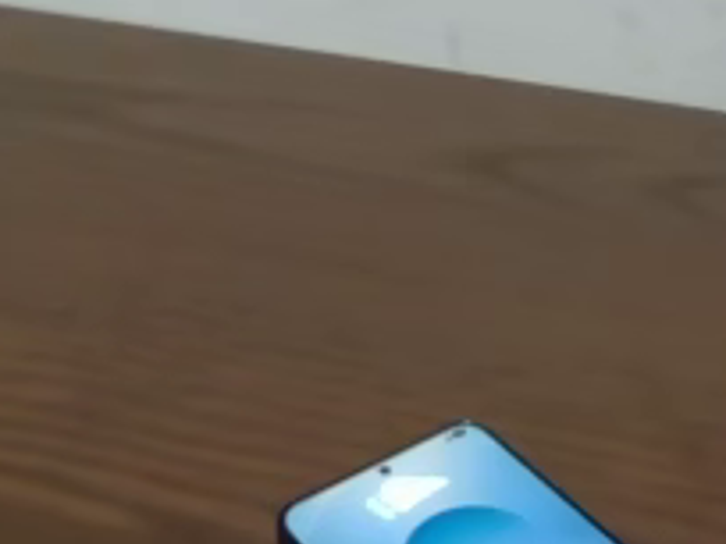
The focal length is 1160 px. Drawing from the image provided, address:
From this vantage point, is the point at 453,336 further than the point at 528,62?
No

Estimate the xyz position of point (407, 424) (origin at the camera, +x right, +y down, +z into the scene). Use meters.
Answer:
(0.015, 0.049, 0.372)

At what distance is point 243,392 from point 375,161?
6.80 inches

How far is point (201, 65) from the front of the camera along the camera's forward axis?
23.58 inches

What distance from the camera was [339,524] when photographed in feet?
1.058

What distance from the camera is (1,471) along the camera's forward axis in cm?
34.7

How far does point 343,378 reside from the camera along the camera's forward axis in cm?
39.1

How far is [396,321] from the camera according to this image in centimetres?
42.0

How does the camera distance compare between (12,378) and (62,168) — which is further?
(62,168)

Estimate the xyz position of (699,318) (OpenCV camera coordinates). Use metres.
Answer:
(0.129, 0.018, 0.432)

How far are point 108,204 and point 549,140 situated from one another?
209mm

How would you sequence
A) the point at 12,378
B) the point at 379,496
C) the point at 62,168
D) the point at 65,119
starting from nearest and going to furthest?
the point at 379,496, the point at 12,378, the point at 62,168, the point at 65,119

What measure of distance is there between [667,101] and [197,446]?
0.348 metres

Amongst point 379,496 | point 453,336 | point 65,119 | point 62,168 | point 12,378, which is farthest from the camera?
point 65,119

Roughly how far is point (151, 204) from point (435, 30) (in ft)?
0.657

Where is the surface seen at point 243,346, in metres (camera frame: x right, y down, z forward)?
(-0.039, 0.025, 0.404)

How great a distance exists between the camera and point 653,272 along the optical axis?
458 millimetres

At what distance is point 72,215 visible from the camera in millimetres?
471

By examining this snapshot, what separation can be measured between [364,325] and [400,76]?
0.222 meters

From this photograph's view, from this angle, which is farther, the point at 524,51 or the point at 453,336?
the point at 524,51

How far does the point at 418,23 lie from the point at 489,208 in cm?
15.2

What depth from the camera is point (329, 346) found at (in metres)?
0.406

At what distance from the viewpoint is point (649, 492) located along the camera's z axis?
1.146 feet
